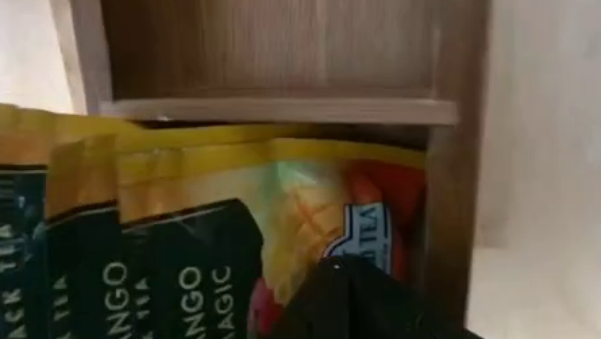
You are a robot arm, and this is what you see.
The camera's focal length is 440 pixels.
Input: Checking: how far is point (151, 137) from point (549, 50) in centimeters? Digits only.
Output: 9.3
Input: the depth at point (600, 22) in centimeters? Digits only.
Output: 9.9
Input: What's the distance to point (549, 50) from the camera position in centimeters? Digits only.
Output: 10.3
